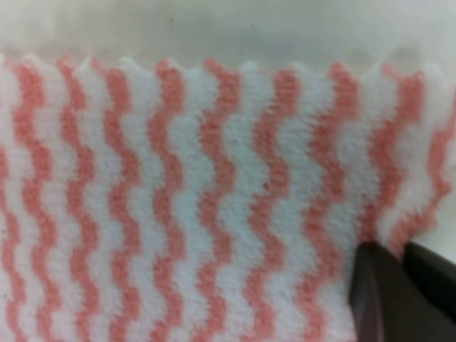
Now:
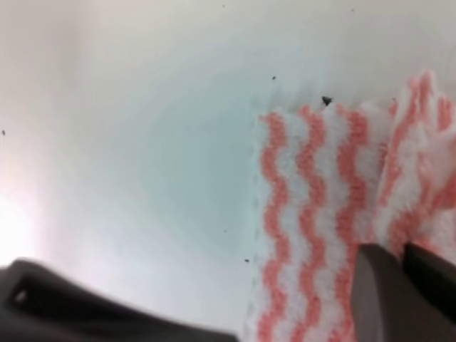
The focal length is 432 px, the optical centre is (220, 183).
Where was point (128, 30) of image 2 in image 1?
out of view
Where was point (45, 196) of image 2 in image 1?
out of view
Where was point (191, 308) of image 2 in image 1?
out of view
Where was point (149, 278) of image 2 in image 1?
out of view
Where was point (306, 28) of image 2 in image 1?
out of view
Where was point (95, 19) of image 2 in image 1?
out of view
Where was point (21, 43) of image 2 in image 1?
out of view
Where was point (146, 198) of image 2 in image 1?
out of view
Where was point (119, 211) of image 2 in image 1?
out of view
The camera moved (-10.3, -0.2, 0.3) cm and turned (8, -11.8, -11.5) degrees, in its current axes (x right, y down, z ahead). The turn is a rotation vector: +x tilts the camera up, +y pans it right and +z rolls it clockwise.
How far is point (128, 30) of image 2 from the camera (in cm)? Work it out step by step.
Match in image 1: out of view, so can't triangulate
Depth by eye ≈ 20.1 cm
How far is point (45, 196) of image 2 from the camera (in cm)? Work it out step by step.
Match in image 1: out of view, so can't triangulate
Depth by eye ≈ 23.4 cm
